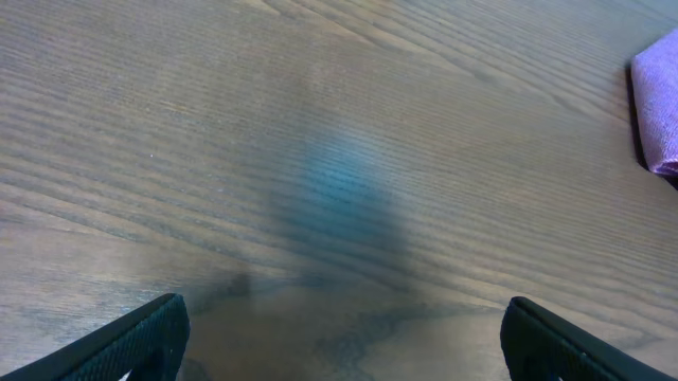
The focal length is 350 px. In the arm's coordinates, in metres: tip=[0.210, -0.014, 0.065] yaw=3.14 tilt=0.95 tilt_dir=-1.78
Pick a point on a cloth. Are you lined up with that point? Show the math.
Cloth: pixel (655, 62)
Spot straight below the gripper: (292, 333)
Error right in the picture ≈ 0.333 m
Error up in the picture ≈ 0.251 m
Picture right, in the arm's axes = (cos(yaw), sin(yaw)) = (cos(3.14), sin(3.14)) = (-1.000, 0.002)
Picture up, in the arm's axes = (-sin(yaw), cos(yaw)) = (-0.002, -1.000)
Move = error right × picture right + error up × picture up = 0.333 × (-1.000, 0.002) + 0.251 × (-0.002, -1.000) = (-0.334, -0.250) m
Target = tip + move = (0.210, -0.014) + (-0.334, -0.250) = (-0.124, -0.264) m
Length of the move = √((-0.334)² + (-0.250)²) = 0.417 m
Lined up (within 0.02 m)? 0.417 ≥ 0.02, so no
